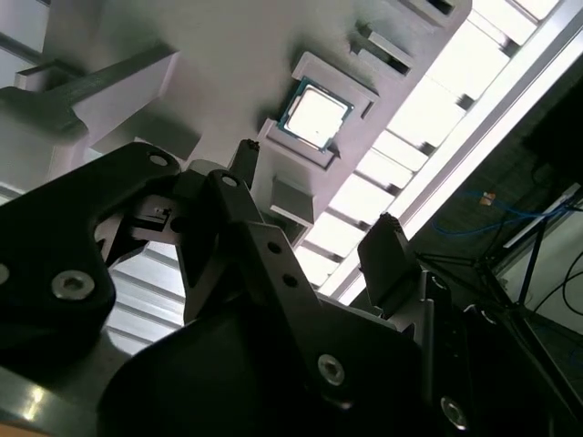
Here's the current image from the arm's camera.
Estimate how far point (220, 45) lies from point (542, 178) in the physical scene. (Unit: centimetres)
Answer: Roughly 132.3 centimetres.
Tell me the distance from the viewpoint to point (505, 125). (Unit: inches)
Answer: Looks like 10.0 inches.
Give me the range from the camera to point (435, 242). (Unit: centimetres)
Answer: Estimated at 136.2 centimetres.
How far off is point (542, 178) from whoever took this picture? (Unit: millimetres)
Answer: Roughly 1201 millimetres.
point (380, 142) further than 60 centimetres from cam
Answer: No
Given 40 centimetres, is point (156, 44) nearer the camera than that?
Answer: Yes
